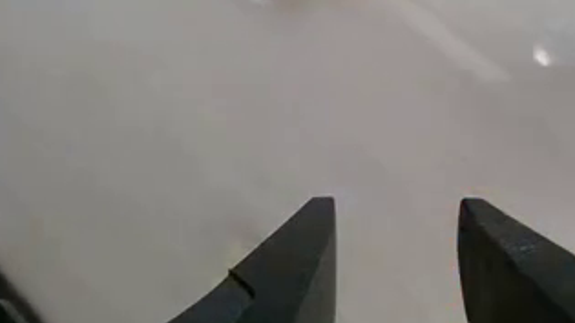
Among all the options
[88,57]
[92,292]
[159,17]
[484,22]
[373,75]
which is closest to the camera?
[484,22]

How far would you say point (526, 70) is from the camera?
0.181m

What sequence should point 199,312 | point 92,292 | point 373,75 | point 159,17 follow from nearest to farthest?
point 199,312 → point 373,75 → point 159,17 → point 92,292

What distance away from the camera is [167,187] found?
28.3 cm

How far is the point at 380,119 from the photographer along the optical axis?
0.215m

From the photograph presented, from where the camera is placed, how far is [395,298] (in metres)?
0.226

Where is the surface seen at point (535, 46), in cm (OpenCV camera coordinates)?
(7.9, -3.6, 17.8)

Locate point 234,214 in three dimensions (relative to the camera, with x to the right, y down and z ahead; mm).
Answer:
(-22, 23, 263)

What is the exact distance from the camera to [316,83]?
22.7 centimetres

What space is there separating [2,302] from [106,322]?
0.249ft

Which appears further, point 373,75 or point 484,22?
point 373,75

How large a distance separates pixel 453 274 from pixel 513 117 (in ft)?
0.201

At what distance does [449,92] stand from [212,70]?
0.105 meters

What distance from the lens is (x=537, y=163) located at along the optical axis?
185 millimetres

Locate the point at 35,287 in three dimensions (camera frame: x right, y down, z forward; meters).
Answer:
(-0.142, 0.071, 0.358)

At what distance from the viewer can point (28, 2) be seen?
0.315 m

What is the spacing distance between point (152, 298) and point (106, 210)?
5.0cm

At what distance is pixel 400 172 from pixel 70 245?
0.658 ft

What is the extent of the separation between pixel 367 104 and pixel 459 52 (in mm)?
40

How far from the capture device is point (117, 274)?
31.6 centimetres

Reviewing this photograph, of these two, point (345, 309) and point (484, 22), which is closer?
point (484, 22)

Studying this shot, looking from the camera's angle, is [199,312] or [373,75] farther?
[373,75]

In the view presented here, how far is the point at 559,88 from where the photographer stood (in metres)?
0.177
